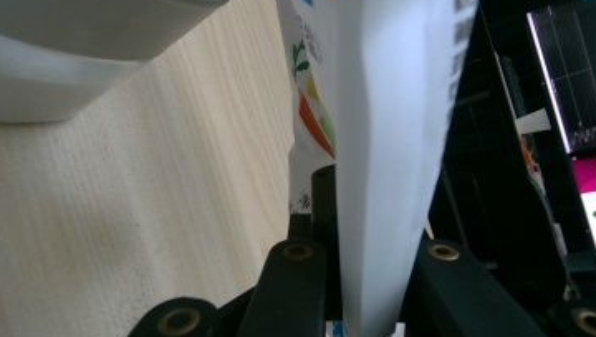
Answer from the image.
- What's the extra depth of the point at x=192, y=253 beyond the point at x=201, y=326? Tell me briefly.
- Just about 5 inches.
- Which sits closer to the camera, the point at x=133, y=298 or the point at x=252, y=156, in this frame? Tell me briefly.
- I'd say the point at x=133, y=298.
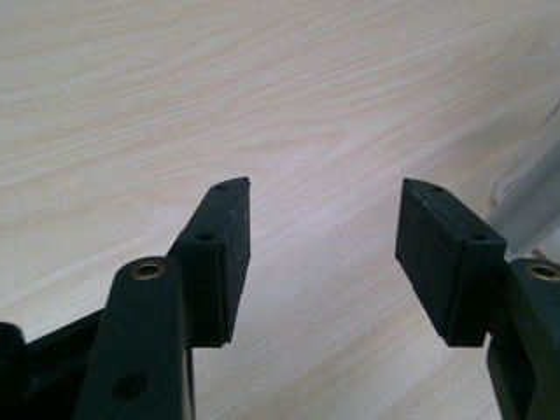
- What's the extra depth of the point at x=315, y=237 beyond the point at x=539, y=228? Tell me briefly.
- Just about 2 inches.
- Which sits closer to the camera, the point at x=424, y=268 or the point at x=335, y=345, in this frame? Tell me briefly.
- I'd say the point at x=424, y=268.
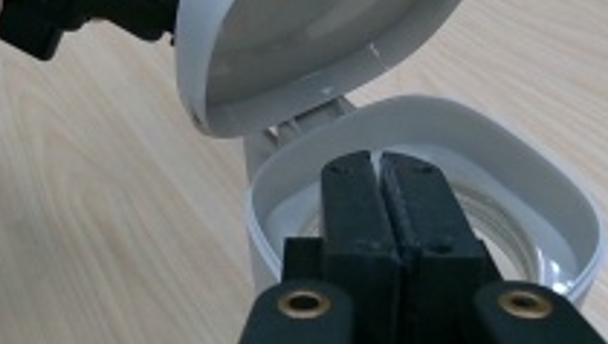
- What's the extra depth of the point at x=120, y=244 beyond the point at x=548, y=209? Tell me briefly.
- Just about 5 inches.
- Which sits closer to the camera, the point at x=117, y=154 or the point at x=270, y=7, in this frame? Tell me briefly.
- I'd say the point at x=270, y=7.
